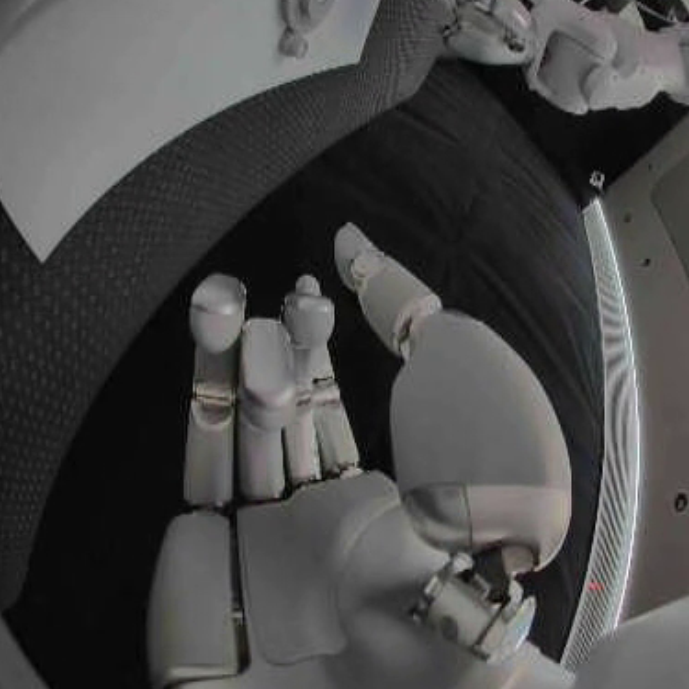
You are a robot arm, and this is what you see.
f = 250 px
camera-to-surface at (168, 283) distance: 24.0cm.
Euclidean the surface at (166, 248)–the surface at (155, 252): 1.4cm.
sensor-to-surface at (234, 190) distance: 25.4cm.
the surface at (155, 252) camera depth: 19.4cm.
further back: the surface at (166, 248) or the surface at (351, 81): The surface at (351, 81).
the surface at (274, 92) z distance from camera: 19.8cm.
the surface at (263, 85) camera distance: 17.8cm.
